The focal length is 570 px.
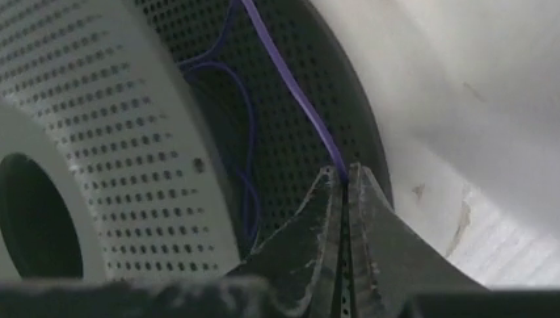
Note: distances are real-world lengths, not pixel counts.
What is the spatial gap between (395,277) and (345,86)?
0.351 feet

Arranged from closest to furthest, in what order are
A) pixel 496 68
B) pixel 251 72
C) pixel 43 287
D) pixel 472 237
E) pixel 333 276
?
pixel 43 287 → pixel 333 276 → pixel 496 68 → pixel 472 237 → pixel 251 72

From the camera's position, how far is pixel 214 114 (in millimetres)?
215

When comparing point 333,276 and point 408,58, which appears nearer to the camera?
point 333,276

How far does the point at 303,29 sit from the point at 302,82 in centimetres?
1.7

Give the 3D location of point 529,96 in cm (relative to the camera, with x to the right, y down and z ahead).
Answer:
(6.6, -1.7, 14.4)

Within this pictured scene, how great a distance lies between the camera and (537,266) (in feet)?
0.513

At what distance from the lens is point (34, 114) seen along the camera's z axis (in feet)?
0.574

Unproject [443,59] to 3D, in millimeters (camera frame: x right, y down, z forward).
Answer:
(47, -29, 157)

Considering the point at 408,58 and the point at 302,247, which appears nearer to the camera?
the point at 302,247

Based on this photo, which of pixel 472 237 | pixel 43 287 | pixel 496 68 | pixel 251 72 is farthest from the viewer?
pixel 251 72

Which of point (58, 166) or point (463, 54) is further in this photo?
point (58, 166)

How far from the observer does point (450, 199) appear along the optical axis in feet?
0.554

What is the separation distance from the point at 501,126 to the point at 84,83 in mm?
113

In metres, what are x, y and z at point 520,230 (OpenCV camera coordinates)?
(0.068, 0.020, 0.157)

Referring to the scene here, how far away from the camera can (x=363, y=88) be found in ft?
0.583

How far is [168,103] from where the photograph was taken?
13.3 cm

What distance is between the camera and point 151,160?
14.4 cm

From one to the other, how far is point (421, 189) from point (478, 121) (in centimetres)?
3.0

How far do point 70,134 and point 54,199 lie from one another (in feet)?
0.151

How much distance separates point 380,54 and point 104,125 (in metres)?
0.082

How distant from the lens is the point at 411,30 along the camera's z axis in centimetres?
16.1

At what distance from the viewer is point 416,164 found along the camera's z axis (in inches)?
6.82
